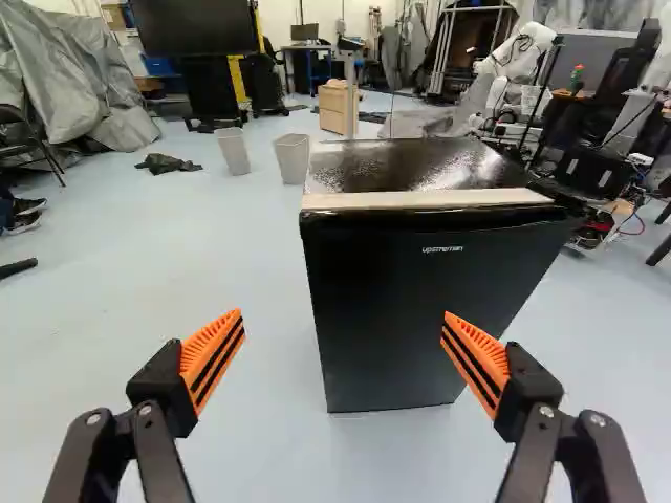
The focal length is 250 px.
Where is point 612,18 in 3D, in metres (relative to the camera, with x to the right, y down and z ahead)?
(2.865, -2.618, 2.485)

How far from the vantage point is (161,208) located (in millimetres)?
2015

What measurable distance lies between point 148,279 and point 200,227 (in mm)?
528

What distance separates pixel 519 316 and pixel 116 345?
182.9 cm

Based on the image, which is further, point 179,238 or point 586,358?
point 179,238

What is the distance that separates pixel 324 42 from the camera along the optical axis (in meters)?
5.693

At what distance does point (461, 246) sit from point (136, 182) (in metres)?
3.090

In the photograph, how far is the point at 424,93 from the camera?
6.170m

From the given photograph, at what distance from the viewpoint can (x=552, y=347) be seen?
1078mm

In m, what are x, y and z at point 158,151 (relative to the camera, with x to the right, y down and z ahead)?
(-2.423, -1.417, 3.197)

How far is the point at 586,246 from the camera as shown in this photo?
1.473 metres

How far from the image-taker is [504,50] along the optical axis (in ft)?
6.128

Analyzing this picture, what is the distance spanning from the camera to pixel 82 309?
3.996 ft

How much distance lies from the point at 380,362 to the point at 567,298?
1229 millimetres

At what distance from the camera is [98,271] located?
1430 millimetres

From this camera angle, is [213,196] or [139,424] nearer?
[139,424]

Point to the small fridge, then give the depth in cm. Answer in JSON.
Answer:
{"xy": [429, 303], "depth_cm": 52.2}

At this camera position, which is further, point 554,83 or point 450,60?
point 450,60

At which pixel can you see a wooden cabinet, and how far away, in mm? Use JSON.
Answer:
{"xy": [338, 107], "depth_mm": 3192}
